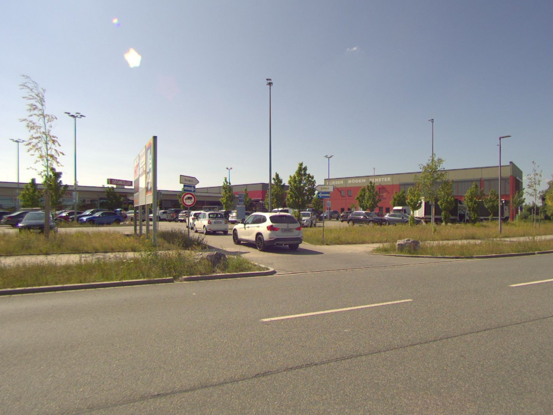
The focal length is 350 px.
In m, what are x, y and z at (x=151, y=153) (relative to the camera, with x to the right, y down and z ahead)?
(-5.33, -2.23, 14.75)

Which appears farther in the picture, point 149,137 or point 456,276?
point 149,137

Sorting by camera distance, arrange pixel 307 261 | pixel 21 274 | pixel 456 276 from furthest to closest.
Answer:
pixel 307 261
pixel 456 276
pixel 21 274

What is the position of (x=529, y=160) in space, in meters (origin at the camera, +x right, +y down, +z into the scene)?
(25.72, -4.55, 36.27)

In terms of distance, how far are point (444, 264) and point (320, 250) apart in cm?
458

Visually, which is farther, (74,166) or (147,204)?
(74,166)

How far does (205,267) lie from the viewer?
8.93 meters

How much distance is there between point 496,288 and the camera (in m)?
7.14

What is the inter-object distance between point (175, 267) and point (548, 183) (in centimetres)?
5344

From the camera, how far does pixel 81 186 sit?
66993 mm

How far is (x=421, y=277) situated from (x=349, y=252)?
5.17 metres

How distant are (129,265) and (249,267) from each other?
121 inches

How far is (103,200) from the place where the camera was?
6899 cm

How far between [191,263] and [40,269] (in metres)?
3.87

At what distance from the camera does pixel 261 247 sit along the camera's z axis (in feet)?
46.6

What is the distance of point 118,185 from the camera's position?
239ft

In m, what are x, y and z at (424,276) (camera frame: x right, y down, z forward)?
(3.62, 1.63, 8.64)

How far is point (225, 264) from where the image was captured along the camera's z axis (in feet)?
30.2

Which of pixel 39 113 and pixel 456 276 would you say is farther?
pixel 39 113

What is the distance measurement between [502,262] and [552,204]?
43305 millimetres

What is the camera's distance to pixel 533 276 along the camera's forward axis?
339 inches

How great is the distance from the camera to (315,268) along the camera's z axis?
10010 millimetres

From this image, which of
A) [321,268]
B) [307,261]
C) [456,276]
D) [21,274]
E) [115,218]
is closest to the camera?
[21,274]
